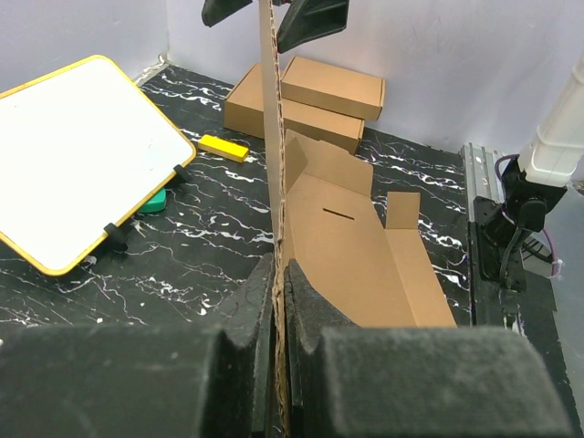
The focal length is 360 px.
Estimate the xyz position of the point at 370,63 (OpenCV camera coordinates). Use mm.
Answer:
(178, -332, 748)

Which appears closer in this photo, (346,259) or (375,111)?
(346,259)

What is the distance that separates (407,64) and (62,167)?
0.654 m

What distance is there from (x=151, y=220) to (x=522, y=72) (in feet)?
2.397

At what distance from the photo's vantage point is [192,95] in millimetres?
769

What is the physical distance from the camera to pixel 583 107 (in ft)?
1.374

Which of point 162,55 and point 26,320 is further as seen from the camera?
point 162,55

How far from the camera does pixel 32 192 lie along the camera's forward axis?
42.0cm

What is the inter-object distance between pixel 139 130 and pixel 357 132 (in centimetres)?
37.5

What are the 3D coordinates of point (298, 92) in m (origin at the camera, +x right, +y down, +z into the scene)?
(0.026, -0.246, 0.683)

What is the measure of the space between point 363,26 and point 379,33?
0.034 meters

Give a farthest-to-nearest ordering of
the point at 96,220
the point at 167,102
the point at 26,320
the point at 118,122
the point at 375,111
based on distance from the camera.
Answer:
1. the point at 167,102
2. the point at 375,111
3. the point at 118,122
4. the point at 96,220
5. the point at 26,320

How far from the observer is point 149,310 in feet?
1.407

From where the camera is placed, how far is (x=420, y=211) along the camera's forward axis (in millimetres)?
633

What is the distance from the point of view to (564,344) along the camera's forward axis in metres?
0.491

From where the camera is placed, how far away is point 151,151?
54.5cm

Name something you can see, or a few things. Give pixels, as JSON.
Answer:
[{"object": "edge-on cardboard", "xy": [270, 137]}]

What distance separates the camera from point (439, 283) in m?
0.529
